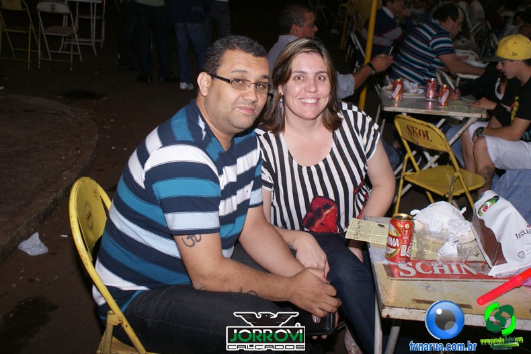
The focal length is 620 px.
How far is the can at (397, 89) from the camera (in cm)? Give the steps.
Edge pixels: (399, 78), (396, 100)
Physical size ~ 14.1 cm
Apparent size = sqrt((399 - 396)**2 + (100 - 78)**2) = 22 px
Depth = focal length * physical size / apparent size = 620 * 14.1 / 22 = 397.4 cm
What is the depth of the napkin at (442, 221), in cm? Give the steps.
Edge pixels: (410, 213), (472, 229)
Physical size ~ 19.5 cm
Apparent size = sqrt((472 - 410)**2 + (229 - 213)**2) = 64 px
Depth = focal length * physical size / apparent size = 620 * 19.5 / 64 = 188.9 cm
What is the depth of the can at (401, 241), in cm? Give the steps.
Edge pixels: (402, 213), (396, 263)
Physical size ~ 13.7 cm
Apparent size = sqrt((402 - 396)**2 + (263 - 213)**2) = 50 px
Depth = focal length * physical size / apparent size = 620 * 13.7 / 50 = 169.9 cm
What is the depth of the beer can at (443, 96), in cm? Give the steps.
Edge pixels: (445, 84), (442, 106)
Physical size ~ 13.6 cm
Apparent size = sqrt((445 - 442)**2 + (106 - 84)**2) = 22 px
Depth = focal length * physical size / apparent size = 620 * 13.6 / 22 = 383.3 cm
